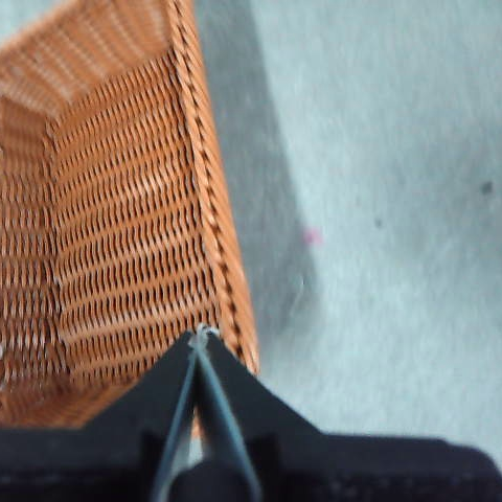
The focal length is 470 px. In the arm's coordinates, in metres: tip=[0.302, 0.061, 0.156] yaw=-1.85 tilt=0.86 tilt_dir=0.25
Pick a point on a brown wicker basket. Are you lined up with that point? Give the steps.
Brown wicker basket: at (103, 248)
Where the gripper would land if lowered vertically: (336, 378)
Gap right in the image ≈ -0.144 m
Gap up in the image ≈ 0.088 m
Image right, in the arm's axes = (cos(yaw), sin(yaw)) = (cos(-1.85), sin(-1.85)) = (-0.276, -0.961)
Image up, in the arm's axes = (-sin(yaw), cos(yaw)) = (0.961, -0.276)
Move = gap right × image right + gap up × image up = -0.144 × (-0.276, -0.961) + 0.088 × (0.961, -0.276) = (0.124, 0.114) m
New position = tip + move = (0.302, 0.061) + (0.124, 0.114) = (0.426, 0.175) m
Length of the move = √(0.124² + 0.114²) = 0.168 m
Lined up (within 0.02 m)? 0.168 ≥ 0.02, so no
